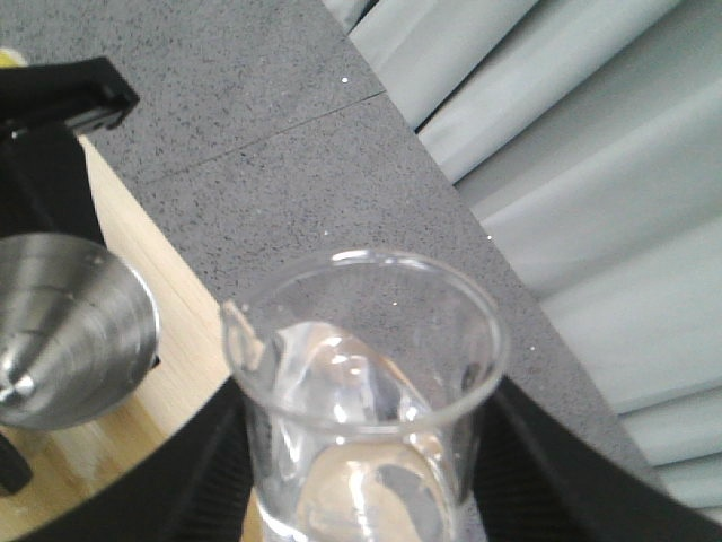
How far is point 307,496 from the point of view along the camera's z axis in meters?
0.084

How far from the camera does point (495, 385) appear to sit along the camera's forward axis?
10.3 centimetres

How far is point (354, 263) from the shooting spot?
0.148 m

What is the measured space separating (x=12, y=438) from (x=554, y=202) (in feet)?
1.492

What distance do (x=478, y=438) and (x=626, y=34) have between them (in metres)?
0.415

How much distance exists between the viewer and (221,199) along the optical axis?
0.385 m

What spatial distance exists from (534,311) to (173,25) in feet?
1.363

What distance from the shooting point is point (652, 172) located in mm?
455

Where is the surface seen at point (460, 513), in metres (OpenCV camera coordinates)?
(0.015, 0.040, 0.087)

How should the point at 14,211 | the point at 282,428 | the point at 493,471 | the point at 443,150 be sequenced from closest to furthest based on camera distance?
1. the point at 282,428
2. the point at 493,471
3. the point at 14,211
4. the point at 443,150

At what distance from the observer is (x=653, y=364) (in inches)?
20.78

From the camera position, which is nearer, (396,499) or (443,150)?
(396,499)

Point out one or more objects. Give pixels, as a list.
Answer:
- clear glass beaker (361,384)

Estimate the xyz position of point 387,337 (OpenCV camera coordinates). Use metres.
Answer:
(0.006, 0.020, 0.139)

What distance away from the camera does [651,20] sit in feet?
1.355

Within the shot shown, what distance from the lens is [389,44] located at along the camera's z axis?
1.762 ft

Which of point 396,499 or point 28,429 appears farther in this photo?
point 28,429

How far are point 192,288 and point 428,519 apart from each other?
26.4cm
